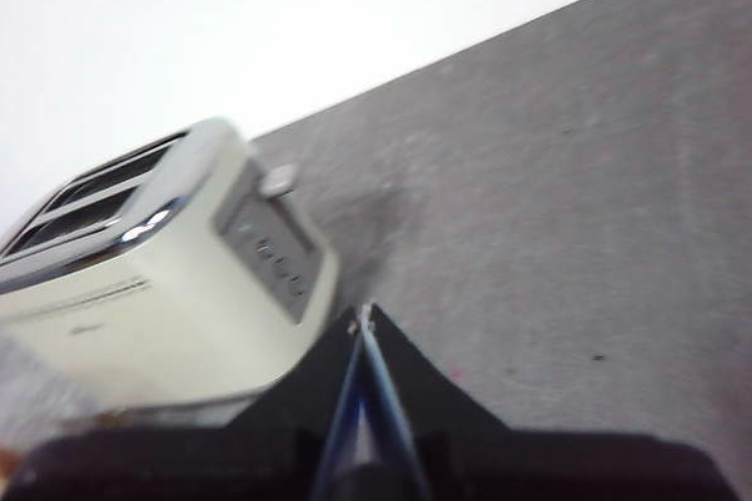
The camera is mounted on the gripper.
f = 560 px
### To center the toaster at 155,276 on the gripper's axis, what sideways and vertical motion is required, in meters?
left by 0.132 m, down by 0.095 m

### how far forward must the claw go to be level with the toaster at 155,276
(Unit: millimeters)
about 214 mm

